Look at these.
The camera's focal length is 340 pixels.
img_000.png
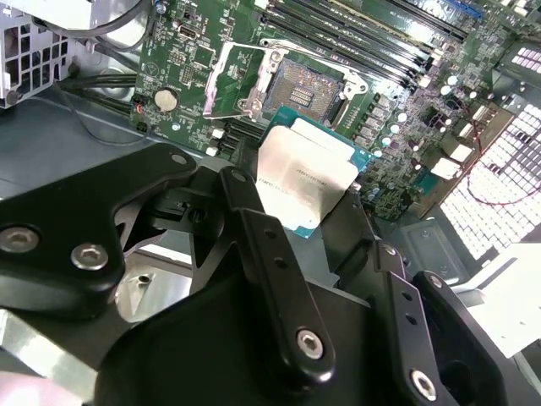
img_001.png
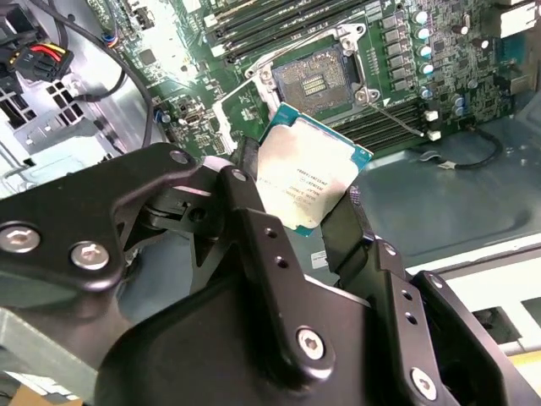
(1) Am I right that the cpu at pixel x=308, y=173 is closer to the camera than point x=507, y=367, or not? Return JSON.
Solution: {"result": false}
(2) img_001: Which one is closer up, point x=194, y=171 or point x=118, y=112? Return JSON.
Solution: {"result": "point x=194, y=171"}
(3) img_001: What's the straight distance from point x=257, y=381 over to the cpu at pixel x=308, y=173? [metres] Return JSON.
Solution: {"result_m": 0.100}
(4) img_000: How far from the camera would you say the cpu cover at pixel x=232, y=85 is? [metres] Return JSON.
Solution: {"result_m": 0.300}
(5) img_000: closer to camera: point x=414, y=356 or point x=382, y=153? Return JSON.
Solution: {"result": "point x=414, y=356"}
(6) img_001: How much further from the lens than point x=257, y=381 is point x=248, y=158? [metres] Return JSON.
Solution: {"result_m": 0.071}
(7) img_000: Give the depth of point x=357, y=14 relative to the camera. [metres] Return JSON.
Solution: {"result_m": 0.263}
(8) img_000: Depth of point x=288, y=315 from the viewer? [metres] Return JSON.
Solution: {"result_m": 0.065}
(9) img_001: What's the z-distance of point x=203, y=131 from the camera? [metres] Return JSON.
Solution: {"result_m": 0.313}
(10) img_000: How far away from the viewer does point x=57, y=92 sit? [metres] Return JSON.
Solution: {"result_m": 0.299}
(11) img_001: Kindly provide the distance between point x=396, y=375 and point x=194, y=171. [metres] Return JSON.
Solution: {"result_m": 0.076}
